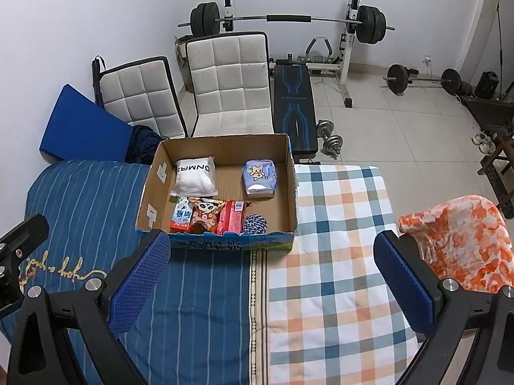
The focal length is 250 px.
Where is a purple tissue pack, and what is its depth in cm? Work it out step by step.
Pixel: (259, 178)
Edge pixels: (259, 160), (260, 198)
Size in the image = √((260 − 259)² + (198 − 160)²) = 38 px
Physical size ≈ 10.2 cm
Depth = focal length × physical size ÷ size in the image = 250 × 10.2 ÷ 38 = 67.1 cm
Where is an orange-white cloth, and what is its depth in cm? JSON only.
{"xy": [467, 241], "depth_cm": 48.3}
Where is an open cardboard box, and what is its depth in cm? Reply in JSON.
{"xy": [290, 182], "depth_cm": 55.8}
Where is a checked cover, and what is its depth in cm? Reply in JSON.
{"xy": [336, 210], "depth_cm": 59.3}
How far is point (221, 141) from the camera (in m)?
0.610
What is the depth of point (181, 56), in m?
1.903
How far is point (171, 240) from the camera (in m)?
0.475
